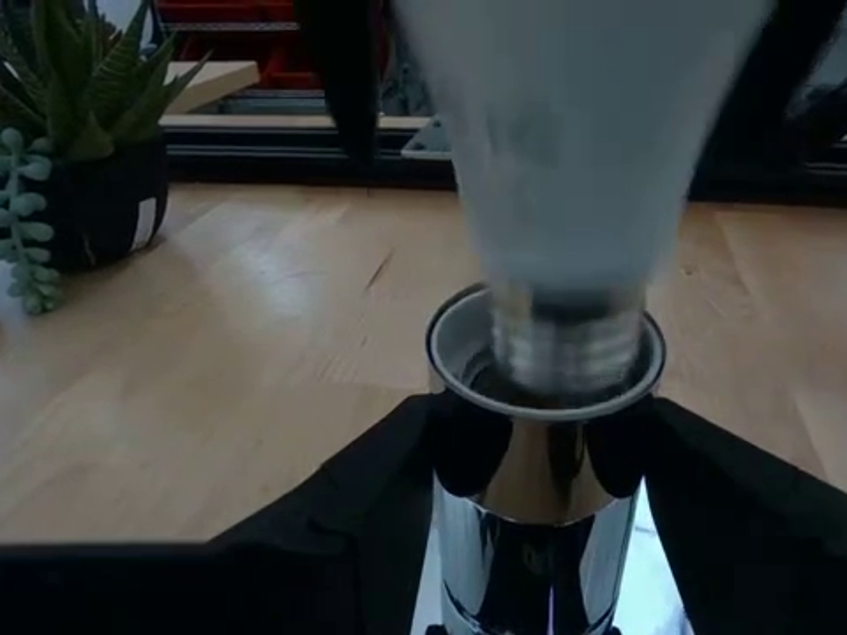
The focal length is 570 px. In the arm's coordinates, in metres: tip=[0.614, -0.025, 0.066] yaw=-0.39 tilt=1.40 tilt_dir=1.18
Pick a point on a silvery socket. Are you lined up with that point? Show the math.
Silvery socket: pixel (532, 485)
Where the gripper would land, going straight down: (525, 604)
Offset right in the image ≈ -0.003 m
Offset up in the image ≈ -0.023 m, ignoring height (the point only appears above the landing spot because of the viewpoint)
Image right, in the arm's axes = (cos(yaw), sin(yaw)) = (cos(-0.39), sin(-0.39)) = (0.925, -0.380)
Image up, in the arm's axes = (-sin(yaw), cos(yaw)) = (0.380, 0.925)
Move = offset right · image right + offset up · image up = -0.003 · (0.925, -0.380) + (-0.023) · (0.380, 0.925) = (-0.012, -0.020) m
New position = tip + move = (0.614, -0.025) + (-0.012, -0.020) = (0.602, -0.045) m
Distance to move = √((-0.012)² + (-0.020)²) = 0.023 m
Lined up (within 0.02 m)? 0.023 ≥ 0.02, so no
